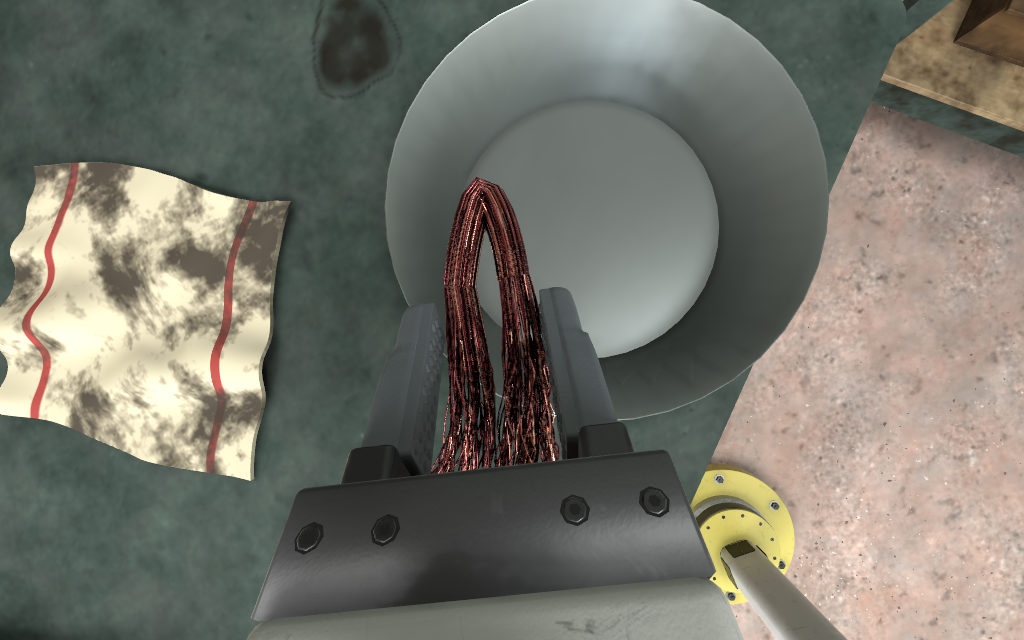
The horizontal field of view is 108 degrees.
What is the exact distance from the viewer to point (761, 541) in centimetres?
93.7

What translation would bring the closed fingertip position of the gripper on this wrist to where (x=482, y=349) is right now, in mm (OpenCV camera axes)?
(-3, 13, 2)

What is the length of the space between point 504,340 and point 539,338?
13 millimetres

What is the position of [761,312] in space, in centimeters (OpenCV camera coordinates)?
(13.0, -0.4, 19.5)

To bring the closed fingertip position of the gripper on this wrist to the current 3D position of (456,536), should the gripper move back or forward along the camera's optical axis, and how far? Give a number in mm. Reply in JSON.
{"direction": "back", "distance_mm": 70}

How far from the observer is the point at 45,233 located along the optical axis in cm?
26.4

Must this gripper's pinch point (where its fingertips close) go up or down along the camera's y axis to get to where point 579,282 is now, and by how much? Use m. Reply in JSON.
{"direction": "up", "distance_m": 0.022}

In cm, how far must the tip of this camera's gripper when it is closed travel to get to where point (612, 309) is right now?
13.1

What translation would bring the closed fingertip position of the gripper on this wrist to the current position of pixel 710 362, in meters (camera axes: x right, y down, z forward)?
(0.112, 0.025, 0.067)

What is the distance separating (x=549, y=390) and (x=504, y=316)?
3.0cm

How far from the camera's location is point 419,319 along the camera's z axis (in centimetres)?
11.8

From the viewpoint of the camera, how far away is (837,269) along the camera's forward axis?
1.036 m

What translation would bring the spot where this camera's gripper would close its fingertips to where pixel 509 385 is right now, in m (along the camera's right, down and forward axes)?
(0.007, 0.024, -0.004)

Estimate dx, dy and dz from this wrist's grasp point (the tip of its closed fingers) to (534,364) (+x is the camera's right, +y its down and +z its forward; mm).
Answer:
(15, 18, -1)

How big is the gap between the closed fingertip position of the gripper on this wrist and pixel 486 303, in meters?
0.116

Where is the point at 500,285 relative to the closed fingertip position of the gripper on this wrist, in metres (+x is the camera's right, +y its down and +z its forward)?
(0.004, -0.010, 0.004)

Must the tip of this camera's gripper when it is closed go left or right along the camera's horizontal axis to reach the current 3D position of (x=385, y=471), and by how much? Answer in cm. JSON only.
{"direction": "left", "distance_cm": 1.9}

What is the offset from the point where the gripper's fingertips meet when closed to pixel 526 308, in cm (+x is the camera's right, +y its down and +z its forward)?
(1.3, -0.2, -0.2)

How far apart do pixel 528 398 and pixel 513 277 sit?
4.1 cm

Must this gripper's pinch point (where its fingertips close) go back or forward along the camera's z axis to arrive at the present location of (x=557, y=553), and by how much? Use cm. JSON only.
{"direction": "back", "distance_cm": 7.3}
